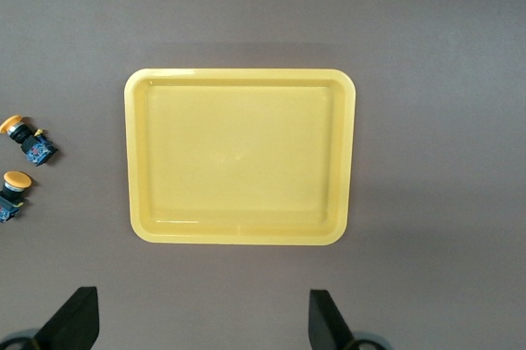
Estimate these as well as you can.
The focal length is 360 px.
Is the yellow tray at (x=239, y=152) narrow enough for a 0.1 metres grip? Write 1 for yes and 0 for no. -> 0
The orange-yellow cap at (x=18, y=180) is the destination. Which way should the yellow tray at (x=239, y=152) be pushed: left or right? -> Left
